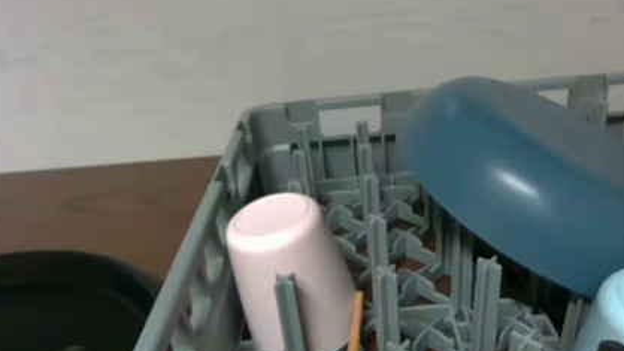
Question: Camera-to-point at (96, 257) range in millimetres?
Answer: 416

Question: What's the depth to the point at (24, 41) in millimetres?
Answer: 594

Question: Where along the depth axis is the point at (212, 284), counting from the camera in millimetres?
Answer: 289

Question: What distance is the point at (332, 45) from the camera at in millimetres?
Answer: 569

